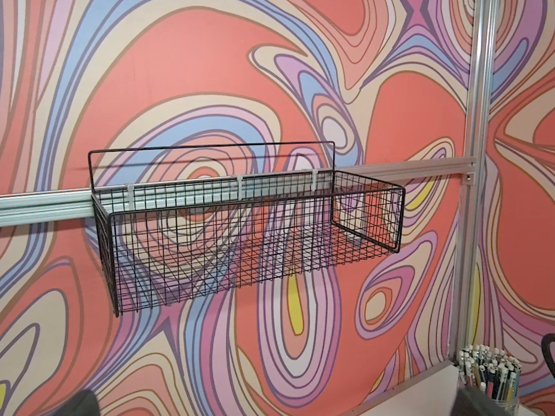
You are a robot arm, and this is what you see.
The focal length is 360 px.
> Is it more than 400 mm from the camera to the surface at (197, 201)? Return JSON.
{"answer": true}
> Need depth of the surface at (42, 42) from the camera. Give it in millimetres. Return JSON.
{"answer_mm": 423}
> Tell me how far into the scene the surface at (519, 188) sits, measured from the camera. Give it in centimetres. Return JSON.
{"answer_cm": 76.5}
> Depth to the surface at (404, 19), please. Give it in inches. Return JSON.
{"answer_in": 27.7}
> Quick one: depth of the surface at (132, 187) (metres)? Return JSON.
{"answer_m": 0.445}
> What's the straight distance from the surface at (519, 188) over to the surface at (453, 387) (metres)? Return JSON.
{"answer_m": 0.430}
